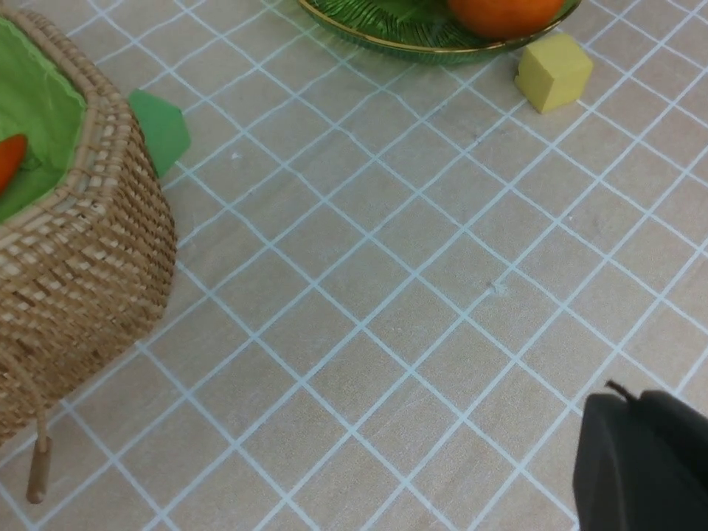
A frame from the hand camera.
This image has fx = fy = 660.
Input: For this image, determine the depth of the spot at pixel (x=458, y=452). In centimeters, please. Reply in plain English.
Output: Somewhere near 36.4 cm.
Input: Say the depth of the spot at pixel (x=1, y=493). In centimeters, please. Reply in plain English.
Output: Depth: 34.5 cm.
Input: Work out whether the spot at pixel (x=480, y=198) or the spot at pixel (x=686, y=32) is the more distant one. Reply in plain English.
Output: Farther: the spot at pixel (x=686, y=32)
Input: From where this photo was taken, how far away is the spot at pixel (x=129, y=118) (centimeters)? Reply in plain English.
Output: About 31.8 cm.
Input: Find the distance between the spot at pixel (x=499, y=216) and the camera. In centimeters, please. Reply in plain English.
Output: The camera is 44.7 cm from the spot at pixel (x=499, y=216).
Input: From the camera, how far is the spot at pixel (x=352, y=77) (centimeters)? Reply in plain English.
Output: I'd say 50.8 cm.
